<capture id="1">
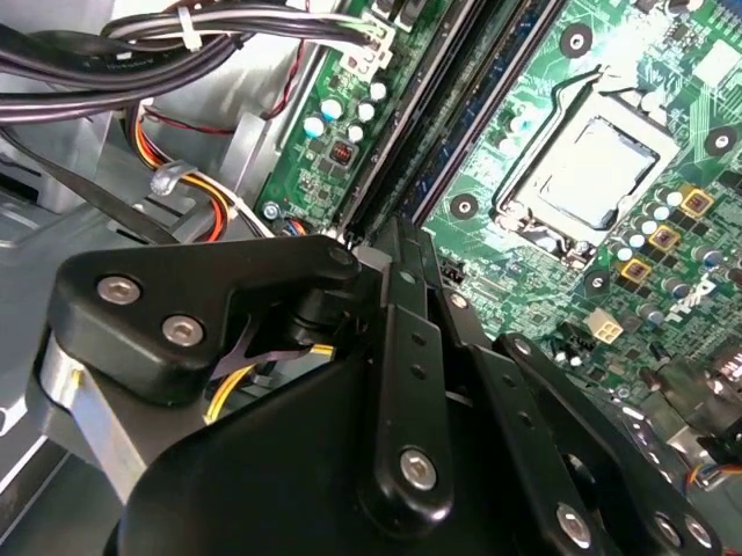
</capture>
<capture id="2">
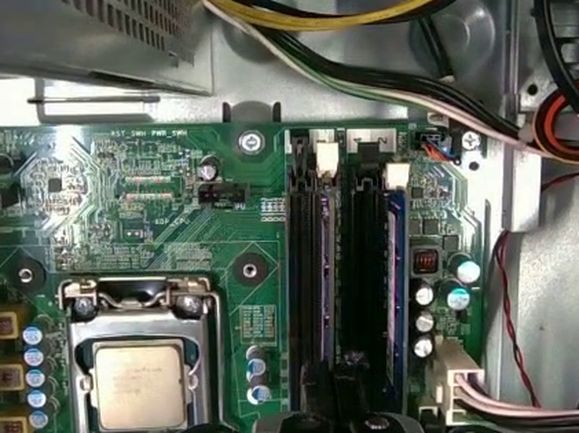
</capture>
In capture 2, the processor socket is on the left.
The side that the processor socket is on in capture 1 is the right.
